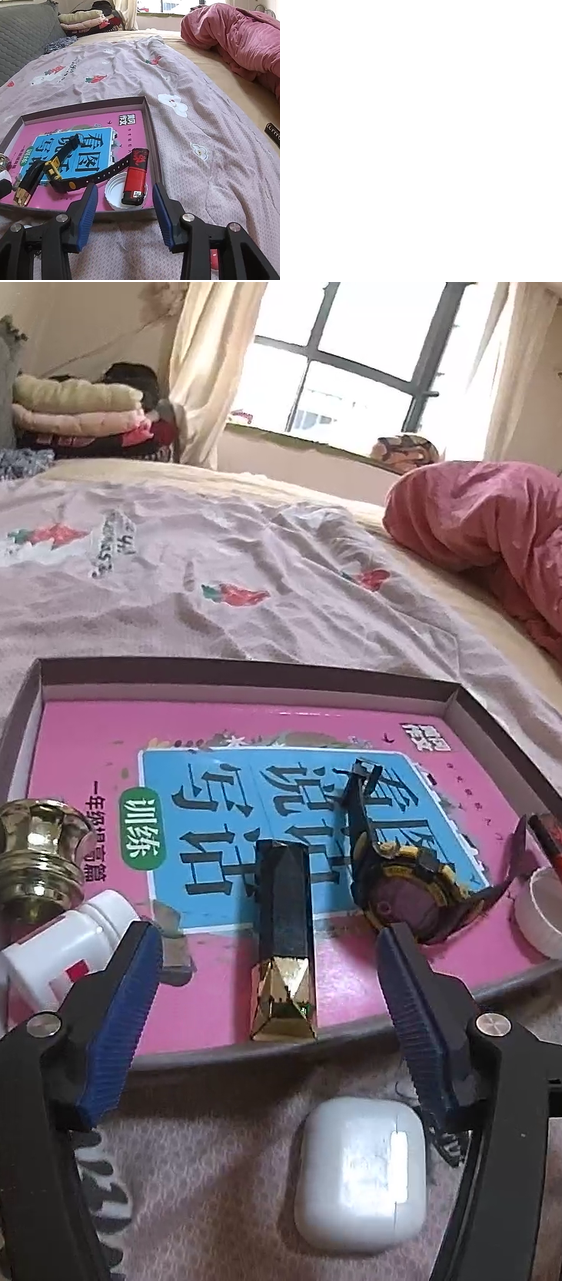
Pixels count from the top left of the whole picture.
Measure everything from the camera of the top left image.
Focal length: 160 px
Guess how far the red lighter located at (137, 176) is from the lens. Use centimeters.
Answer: 18.0 centimeters
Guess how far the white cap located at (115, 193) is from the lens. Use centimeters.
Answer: 18.5 centimeters
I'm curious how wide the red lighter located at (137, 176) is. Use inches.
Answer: 0.9 inches
